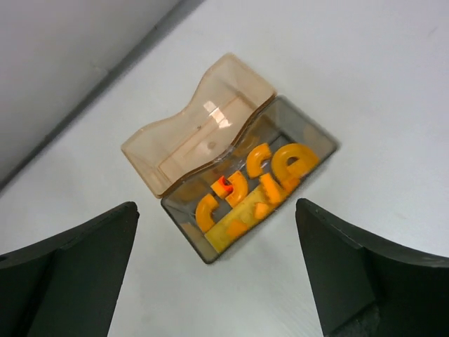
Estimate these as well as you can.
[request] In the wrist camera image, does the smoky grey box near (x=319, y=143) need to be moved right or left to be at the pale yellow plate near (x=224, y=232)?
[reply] left
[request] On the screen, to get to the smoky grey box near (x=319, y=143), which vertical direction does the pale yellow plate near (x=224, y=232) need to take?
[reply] up
